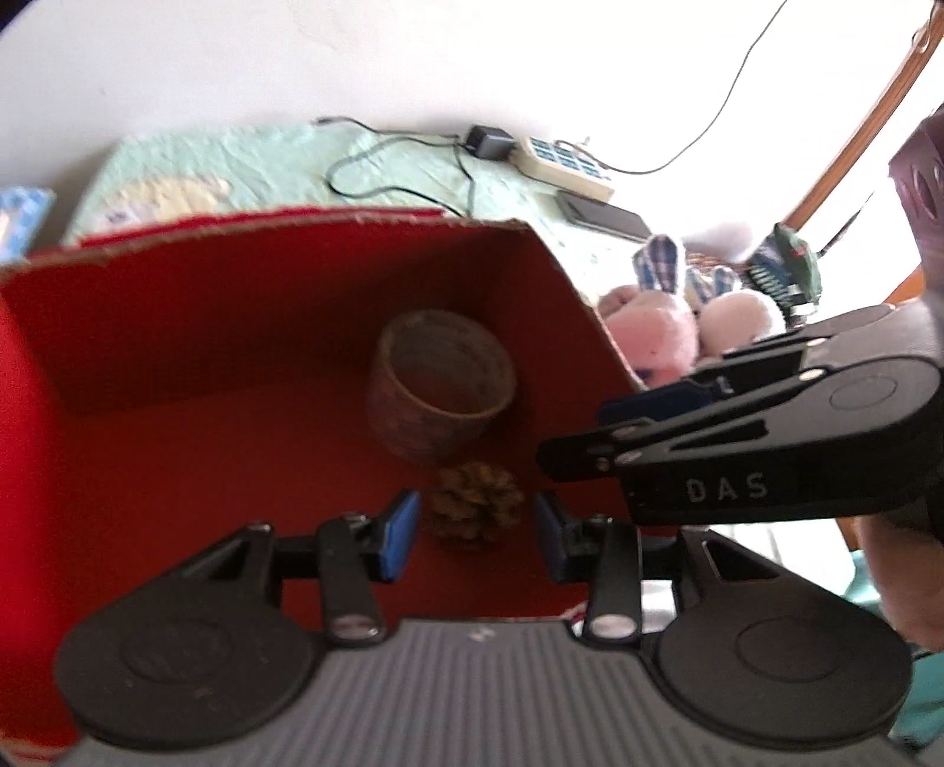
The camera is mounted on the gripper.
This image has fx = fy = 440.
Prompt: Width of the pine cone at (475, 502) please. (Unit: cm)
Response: 5.3 cm

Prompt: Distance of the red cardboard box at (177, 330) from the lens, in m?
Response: 0.187 m

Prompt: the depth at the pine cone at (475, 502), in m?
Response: 0.235 m

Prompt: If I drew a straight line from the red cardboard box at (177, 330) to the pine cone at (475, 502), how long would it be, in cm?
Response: 18.7 cm

